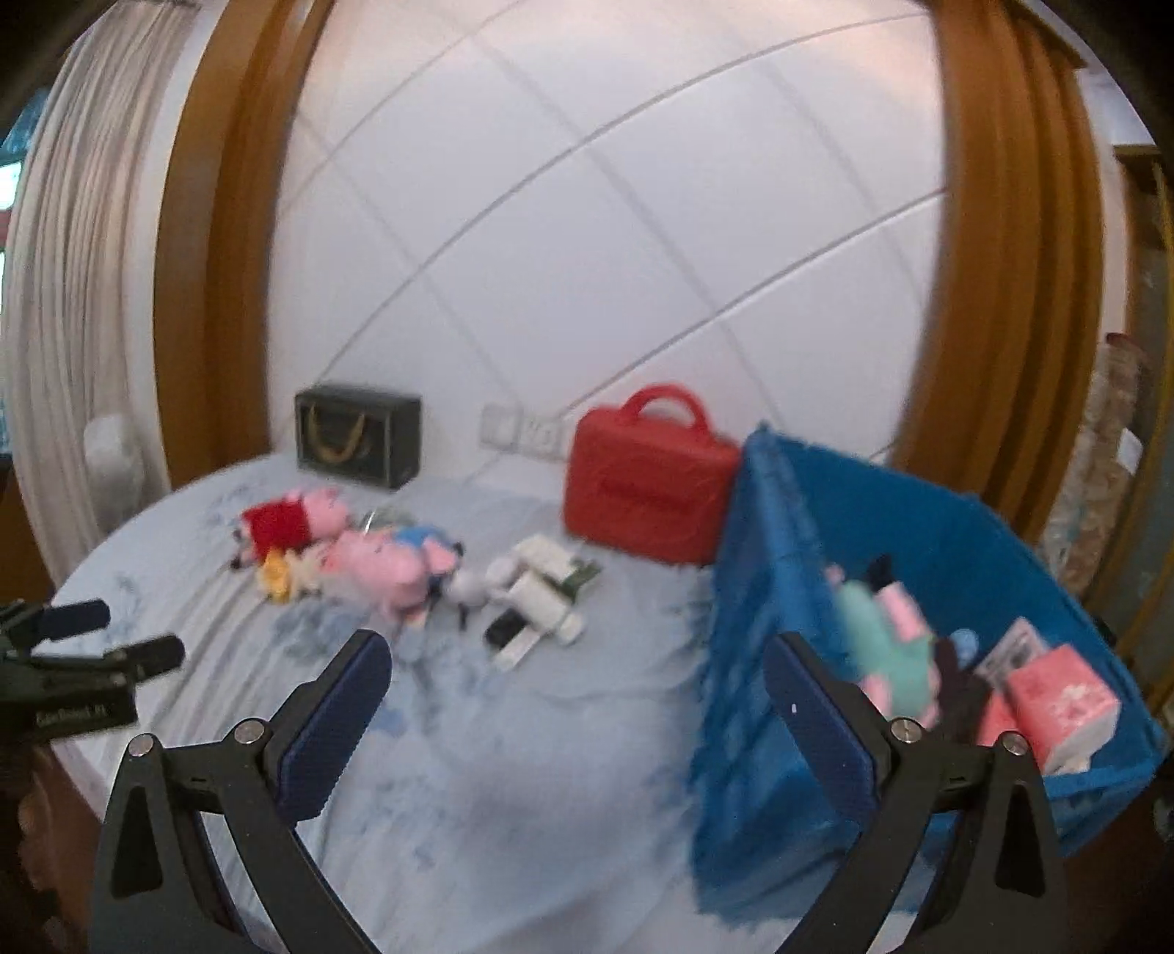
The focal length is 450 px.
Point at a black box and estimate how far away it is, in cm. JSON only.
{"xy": [352, 432], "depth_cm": 80.6}
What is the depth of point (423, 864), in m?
0.279
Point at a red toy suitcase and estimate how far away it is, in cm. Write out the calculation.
Position in the image: (650, 485)
Edges: (630, 552), (674, 385)
Apparent span = sqrt((674 - 630)^2 + (552 - 385)^2) = 173 px
Real span ≈ 30.1 cm
Depth = focal length * real span / apparent span = 450 * 30.1 / 173 = 78.3 cm
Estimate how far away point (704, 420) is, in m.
0.731
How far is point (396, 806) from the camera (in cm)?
32.5
